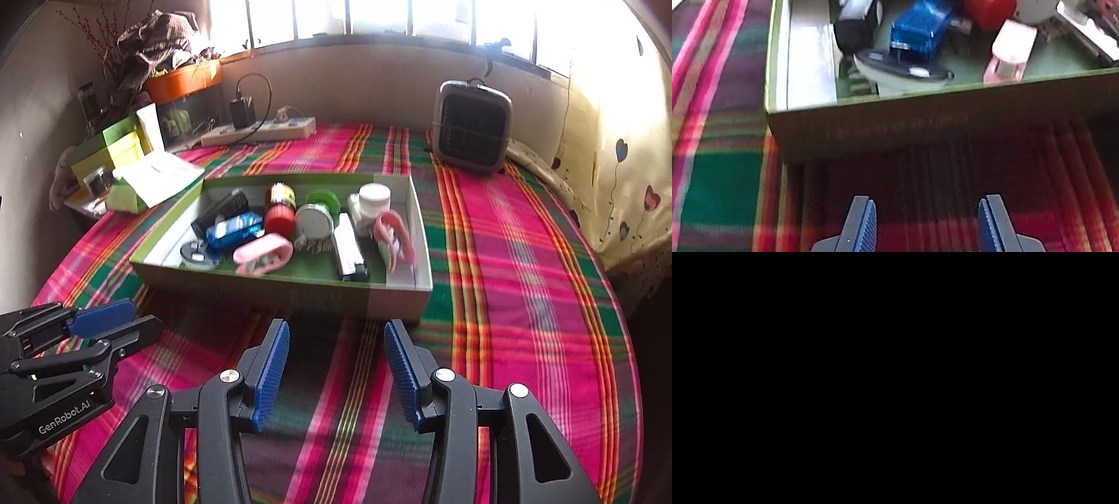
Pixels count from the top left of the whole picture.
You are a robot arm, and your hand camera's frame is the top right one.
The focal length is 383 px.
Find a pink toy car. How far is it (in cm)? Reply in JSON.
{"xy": [1010, 51], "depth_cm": 17.8}
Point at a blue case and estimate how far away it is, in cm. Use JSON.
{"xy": [920, 25], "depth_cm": 18.9}
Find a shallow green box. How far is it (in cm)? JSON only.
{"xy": [975, 115], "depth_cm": 16.0}
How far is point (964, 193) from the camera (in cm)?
15.9
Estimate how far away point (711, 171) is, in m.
0.157
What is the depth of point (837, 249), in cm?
9.1
